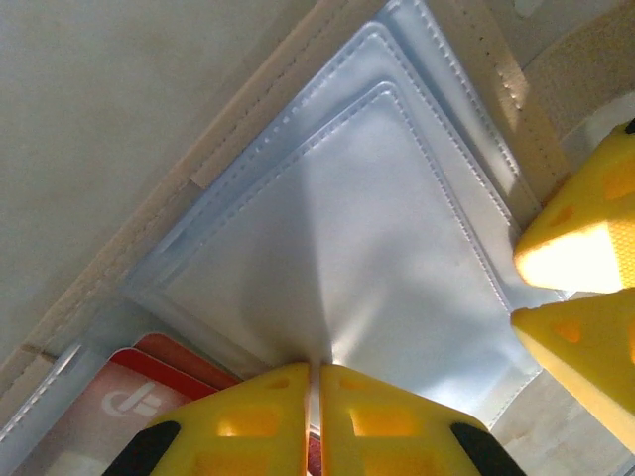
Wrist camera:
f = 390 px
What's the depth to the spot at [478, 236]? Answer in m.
I'd estimate 0.091 m.
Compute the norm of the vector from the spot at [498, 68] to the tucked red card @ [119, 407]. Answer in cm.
Looks like 10.6 cm.
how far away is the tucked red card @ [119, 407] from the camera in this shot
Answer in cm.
8.2 cm, roughly.
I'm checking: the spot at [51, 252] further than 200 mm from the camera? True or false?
false
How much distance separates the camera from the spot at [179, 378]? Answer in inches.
3.3 in or so.
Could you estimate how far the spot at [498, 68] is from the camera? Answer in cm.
I'd estimate 8.0 cm.
